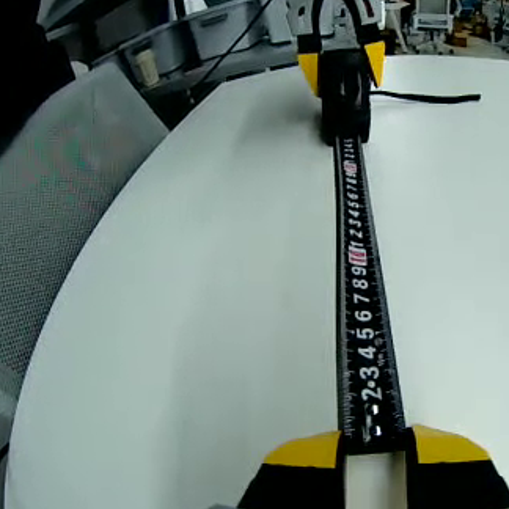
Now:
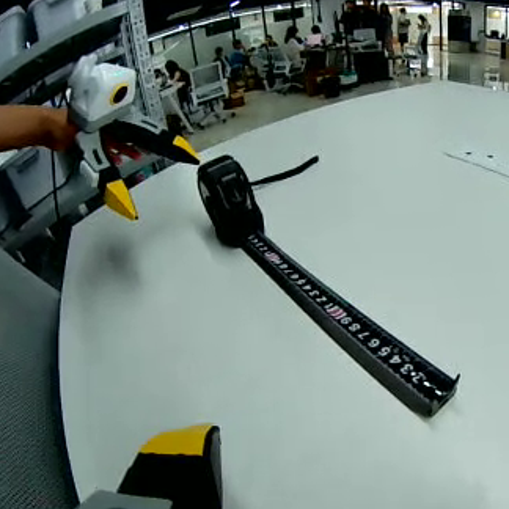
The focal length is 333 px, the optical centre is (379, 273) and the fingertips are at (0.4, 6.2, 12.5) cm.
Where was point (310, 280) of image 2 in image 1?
[364, 208]
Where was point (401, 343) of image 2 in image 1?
[390, 337]
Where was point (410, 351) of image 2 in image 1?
[391, 354]
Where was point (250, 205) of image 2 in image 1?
[360, 105]
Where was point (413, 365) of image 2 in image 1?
[380, 372]
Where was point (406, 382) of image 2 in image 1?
[354, 383]
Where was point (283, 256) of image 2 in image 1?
[361, 171]
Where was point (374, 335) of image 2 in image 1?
[372, 307]
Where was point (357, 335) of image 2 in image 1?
[353, 294]
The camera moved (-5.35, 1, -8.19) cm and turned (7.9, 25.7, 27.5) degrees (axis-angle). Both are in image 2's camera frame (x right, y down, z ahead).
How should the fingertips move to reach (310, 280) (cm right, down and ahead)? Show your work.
In image 1: (364, 208)
Lens distortion: small
Corrected for the turn = (364, 208) rotated by (-7.9, -25.7, -27.5) degrees = (185, 303)
Shift in x = 185 − 310 = -125 px
Pixels from centre = 185 − 379 = -194 px
Depth = (focal length × move right − pixels from centre × move ahead) / shift = (333 × (-5.35) − (-194) × (-8.19)) / (-125) = (-1781.55 − 1588.86) / (-125) = -3370.41 / (-125) = 27.0 cm
Right of the camera = (x − centre x) × depth / focal length = (310 − 379) × 27.0 / 333 = -5.6 cm
Down from the camera = (y − centre y) × depth / focal length = (280 − 273) × 27.0 / 333 = 0.6 cm
Offset = (right, down, depth) − fingertips = (-5.6, 0.6, 27.0) − (0.4, 6.2, 12.5) = (-6.0, -5.6, 14.5) cm
Between the fingers? no
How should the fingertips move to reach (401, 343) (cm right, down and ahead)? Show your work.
In image 1: (390, 337)
Lens distortion: small
Corrected for the turn = (390, 337) rotated by (-7.9, -25.7, -27.5) degrees = (281, 415)
Shift in x = 281 − 401 = -120 px
Pixels from centre = 281 − 379 = -98 px
Depth = (focal length × move right − pixels from centre × move ahead) / shift = (333 × (-5.35) − (-98) × (-8.19)) / (-120) = (-1781.55 − 802.62) / (-120) = -2584.17 / (-120) = 21.5 cm
Right of the camera = (x − centre x) × depth / focal length = (401 − 379) × 21.5 / 333 = 1.4 cm
Down from the camera = (y − centre y) × depth / focal length = (343 − 273) × 21.5 / 333 = 4.5 cm
Offset = (right, down, depth) − fingertips = (1.4, 4.5, 21.5) − (0.4, 6.2, 12.5) = (1.0, -1.7, 9.0) cm
Between the fingers? no
